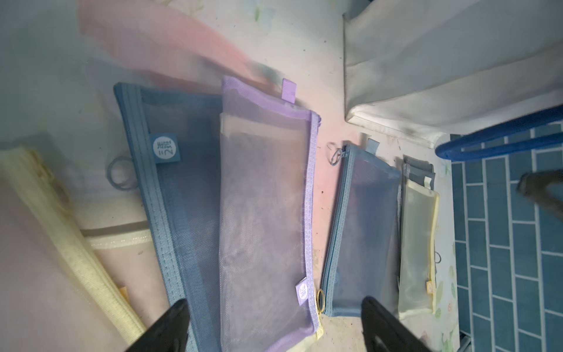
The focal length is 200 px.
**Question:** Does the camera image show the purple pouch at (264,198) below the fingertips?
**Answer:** No.

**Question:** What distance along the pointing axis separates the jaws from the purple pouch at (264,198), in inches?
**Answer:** The purple pouch at (264,198) is 4.6 in ahead.

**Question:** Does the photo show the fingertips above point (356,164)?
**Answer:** No.

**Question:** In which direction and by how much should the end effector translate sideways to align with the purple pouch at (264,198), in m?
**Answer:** It's 0.011 m to the left.

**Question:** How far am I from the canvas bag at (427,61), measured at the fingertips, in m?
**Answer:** Close to 0.289 m.

